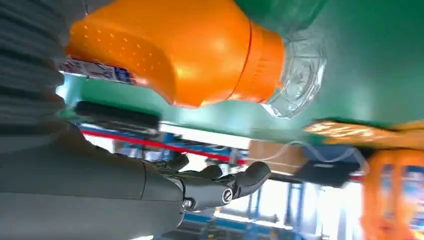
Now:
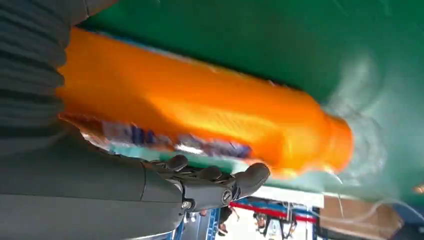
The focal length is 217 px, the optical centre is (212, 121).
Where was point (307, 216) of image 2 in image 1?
[247, 159]
